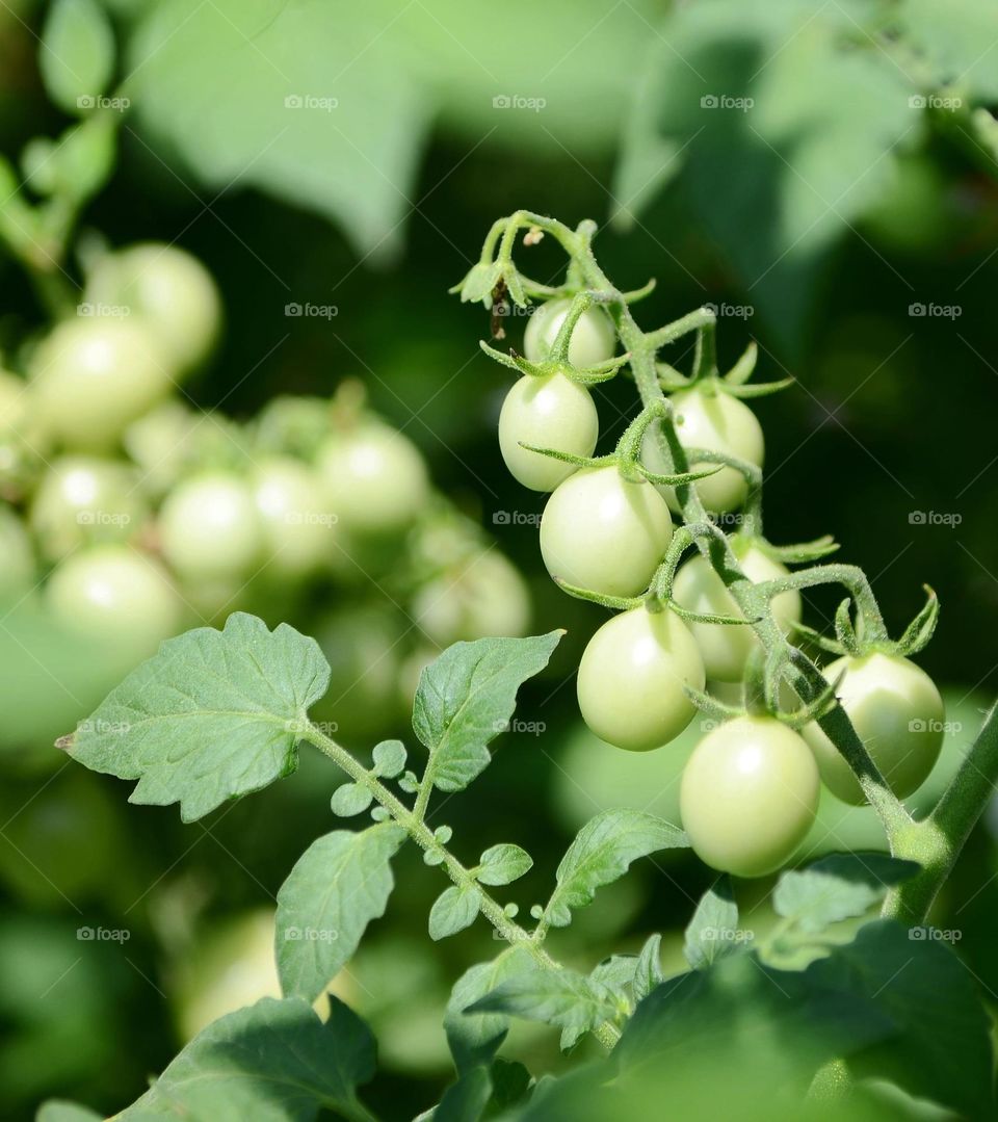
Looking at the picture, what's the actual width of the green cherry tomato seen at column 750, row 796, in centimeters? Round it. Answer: 2 centimeters
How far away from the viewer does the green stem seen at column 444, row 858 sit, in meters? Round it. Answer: 0.31 meters
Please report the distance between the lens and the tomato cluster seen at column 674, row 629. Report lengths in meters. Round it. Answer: 0.32 meters
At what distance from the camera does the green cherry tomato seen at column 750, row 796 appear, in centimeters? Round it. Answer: 31 centimeters
